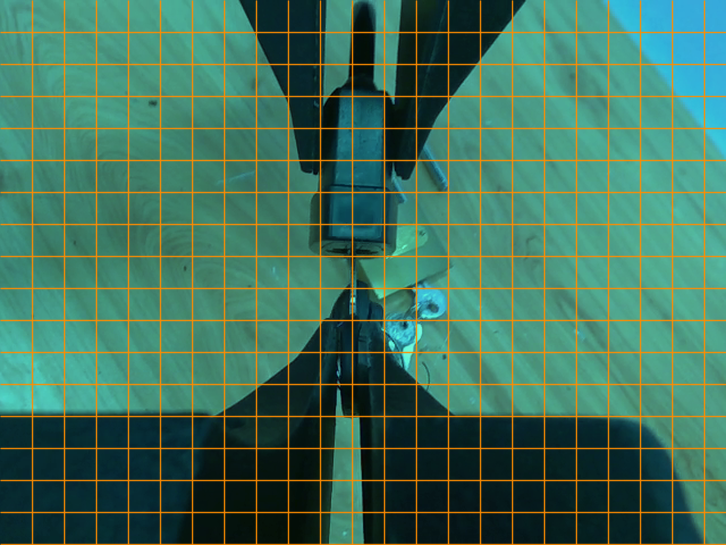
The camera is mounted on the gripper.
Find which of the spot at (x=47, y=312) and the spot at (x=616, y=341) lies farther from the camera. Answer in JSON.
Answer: {"value": "spot at (x=616, y=341)"}
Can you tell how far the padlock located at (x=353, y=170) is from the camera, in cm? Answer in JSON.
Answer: {"value_cm": 14.3}
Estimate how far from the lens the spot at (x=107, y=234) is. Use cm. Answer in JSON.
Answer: {"value_cm": 21.9}
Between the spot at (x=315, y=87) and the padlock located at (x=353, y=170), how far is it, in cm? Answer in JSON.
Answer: {"value_cm": 2.5}
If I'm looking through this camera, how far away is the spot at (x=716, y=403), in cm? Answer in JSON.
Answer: {"value_cm": 35.4}
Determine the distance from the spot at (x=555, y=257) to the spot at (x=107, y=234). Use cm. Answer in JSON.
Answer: {"value_cm": 27.6}
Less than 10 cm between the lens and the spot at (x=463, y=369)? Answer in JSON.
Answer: {"value": false}
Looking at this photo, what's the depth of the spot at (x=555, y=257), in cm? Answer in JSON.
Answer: {"value_cm": 33.8}
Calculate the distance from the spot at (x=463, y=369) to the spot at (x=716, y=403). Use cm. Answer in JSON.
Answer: {"value_cm": 22.6}
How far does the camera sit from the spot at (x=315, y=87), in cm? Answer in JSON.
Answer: {"value_cm": 13.0}
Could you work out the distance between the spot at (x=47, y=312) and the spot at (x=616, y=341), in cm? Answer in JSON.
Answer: {"value_cm": 33.3}
